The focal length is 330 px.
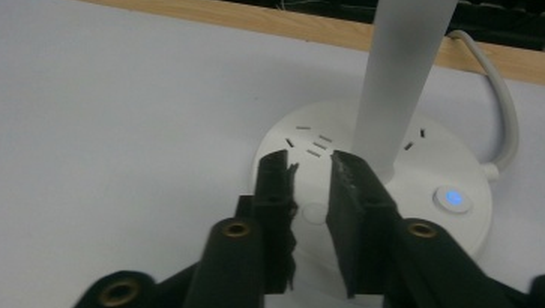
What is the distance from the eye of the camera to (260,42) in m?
0.304

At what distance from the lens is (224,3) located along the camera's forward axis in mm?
402

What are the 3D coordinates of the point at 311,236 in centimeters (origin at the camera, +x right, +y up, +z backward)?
(1.7, -3.5, -13.7)

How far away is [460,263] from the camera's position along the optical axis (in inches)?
2.35

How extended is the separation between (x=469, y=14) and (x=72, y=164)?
186.5 cm

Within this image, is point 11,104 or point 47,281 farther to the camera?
point 11,104

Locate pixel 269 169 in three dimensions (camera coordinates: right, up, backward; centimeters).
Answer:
(-0.1, -0.4, -9.6)

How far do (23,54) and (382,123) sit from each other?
0.319m

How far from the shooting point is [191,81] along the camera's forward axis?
263mm

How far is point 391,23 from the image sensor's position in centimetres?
10.5

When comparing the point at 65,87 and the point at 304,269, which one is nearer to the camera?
the point at 304,269

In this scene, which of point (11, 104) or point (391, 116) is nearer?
point (391, 116)

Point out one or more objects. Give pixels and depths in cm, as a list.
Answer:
- blue-lit button [454,200]: 14.4 cm
- white stem [401,65]: 11.1 cm

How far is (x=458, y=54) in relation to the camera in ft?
0.969

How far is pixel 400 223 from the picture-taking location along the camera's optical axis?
74 millimetres

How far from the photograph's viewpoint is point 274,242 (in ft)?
0.254

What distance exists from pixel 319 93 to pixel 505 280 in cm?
16.4

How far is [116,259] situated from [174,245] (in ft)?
0.094
